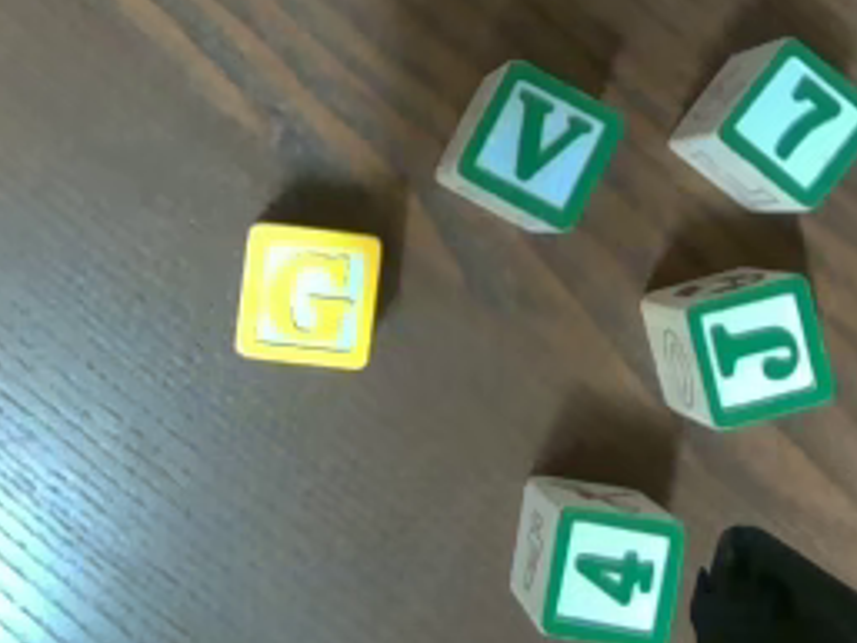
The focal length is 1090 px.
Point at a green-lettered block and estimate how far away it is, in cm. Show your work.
Position in the image: (538, 138)
Edges: (465, 114), (596, 180)
Apparent span = √((596 - 465)² + (180 - 114)²) = 147 px
Real span ≈ 3.3 cm
Distance = focal length × real span / apparent span = 1090 × 3.3 / 147 = 24.5 cm
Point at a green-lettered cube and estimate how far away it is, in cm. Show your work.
Position in the image: (598, 558)
Edges: (586, 639), (611, 488)
Apparent span = √((611 - 586)² + (639 - 488)²) = 153 px
Real span ≈ 3.5 cm
Distance = focal length × real span / apparent span = 1090 × 3.5 / 153 = 24.9 cm
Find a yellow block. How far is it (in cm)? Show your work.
Position in the image: (308, 304)
Edges: (244, 289), (373, 304)
Apparent span = √((373 - 244)² + (304 - 289)²) = 130 px
Real span ≈ 2.9 cm
Distance = focal length × real span / apparent span = 1090 × 2.9 / 130 = 24.3 cm
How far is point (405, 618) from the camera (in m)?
0.27
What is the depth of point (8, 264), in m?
0.27
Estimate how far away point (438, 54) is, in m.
0.28
